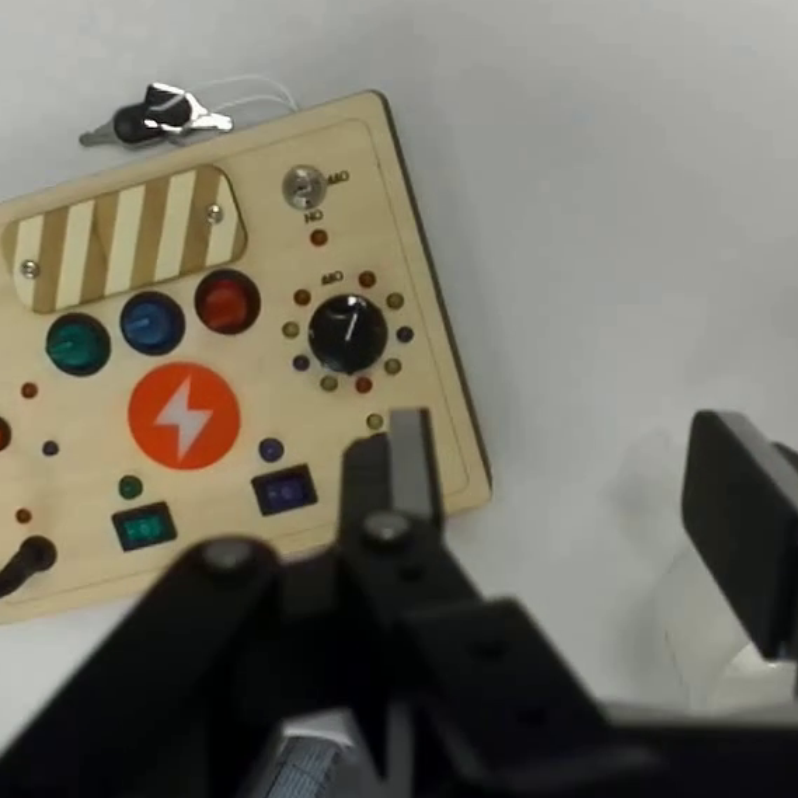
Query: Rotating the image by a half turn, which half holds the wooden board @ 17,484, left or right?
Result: right
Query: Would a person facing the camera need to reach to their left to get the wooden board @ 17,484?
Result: no
